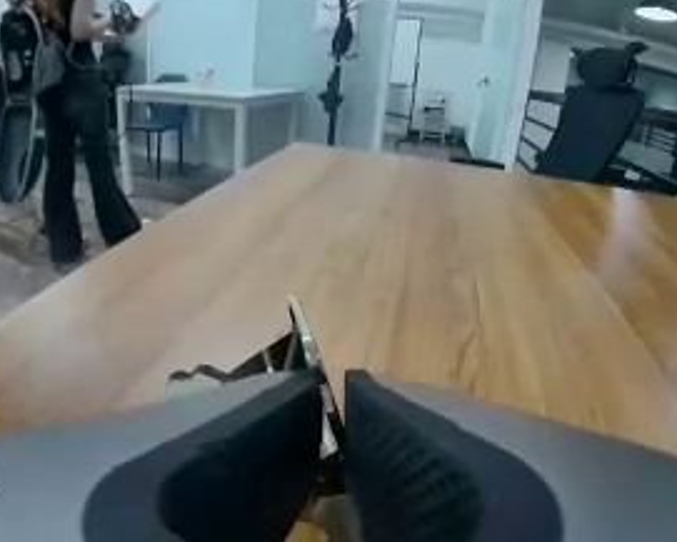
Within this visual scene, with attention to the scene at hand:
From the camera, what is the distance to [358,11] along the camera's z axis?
8.508 ft

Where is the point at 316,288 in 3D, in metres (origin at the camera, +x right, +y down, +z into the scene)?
(-0.022, 0.017, 0.371)

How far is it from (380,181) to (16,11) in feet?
5.894

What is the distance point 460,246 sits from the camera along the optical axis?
47.5cm

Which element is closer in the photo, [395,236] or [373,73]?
[395,236]

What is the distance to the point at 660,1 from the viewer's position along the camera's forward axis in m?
3.128

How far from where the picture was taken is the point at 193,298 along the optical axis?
33.7cm

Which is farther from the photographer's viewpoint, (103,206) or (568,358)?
(103,206)

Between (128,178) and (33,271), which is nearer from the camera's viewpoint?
(33,271)

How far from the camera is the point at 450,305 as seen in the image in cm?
36.4

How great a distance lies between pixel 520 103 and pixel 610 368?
2.989m

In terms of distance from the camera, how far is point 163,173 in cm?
334.8

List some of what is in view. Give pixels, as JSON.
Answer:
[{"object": "clip", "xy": [303, 353]}]

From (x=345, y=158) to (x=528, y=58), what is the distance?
101.64 inches

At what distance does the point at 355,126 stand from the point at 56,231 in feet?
7.828

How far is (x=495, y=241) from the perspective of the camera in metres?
0.498

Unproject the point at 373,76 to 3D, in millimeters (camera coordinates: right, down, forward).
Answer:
(297, -1591, 2839)

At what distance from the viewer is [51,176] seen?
1619 mm
